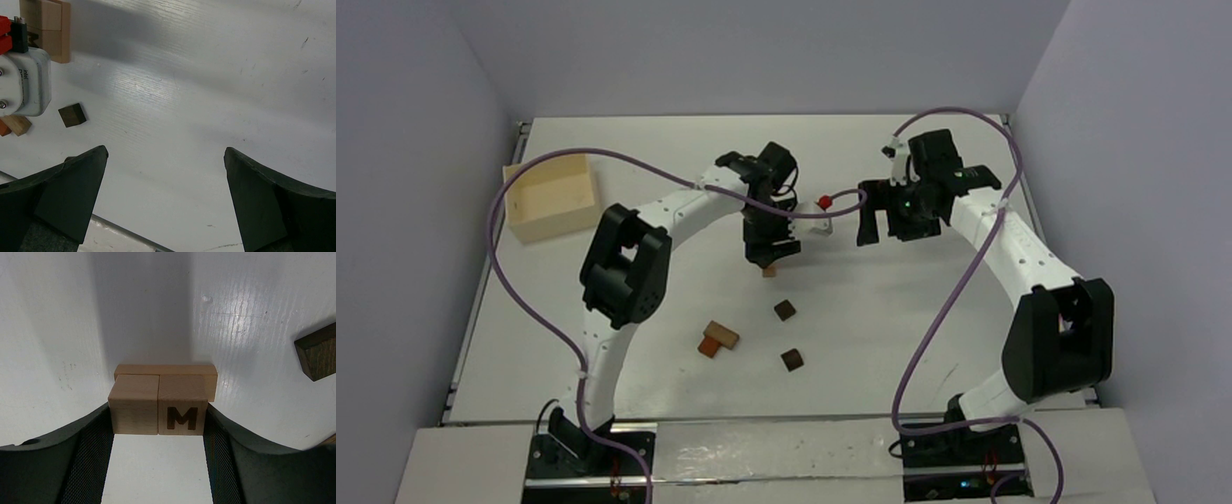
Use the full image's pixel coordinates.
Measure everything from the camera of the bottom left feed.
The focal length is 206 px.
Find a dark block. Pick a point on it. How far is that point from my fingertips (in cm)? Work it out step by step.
Where the fingertips would meet: at (158, 403), depth ≈ 14.9 cm
Dark block: at (317, 352), depth ≈ 13.4 cm
Forward = object depth - fingertip depth = 13.4 - 14.9 = -1.5 cm
Right of the fingertips ≈ 10.5 cm
Down from the fingertips ≈ -3.5 cm
Straight-line distance = √(forward² + right² + down²) = √((-1.5)² + 10.5² + (-3.5)²) = 11.2 cm
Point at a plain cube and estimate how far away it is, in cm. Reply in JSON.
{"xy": [134, 405], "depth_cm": 12.4}
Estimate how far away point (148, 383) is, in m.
0.137
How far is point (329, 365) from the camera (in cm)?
13.9
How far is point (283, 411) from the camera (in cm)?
18.0
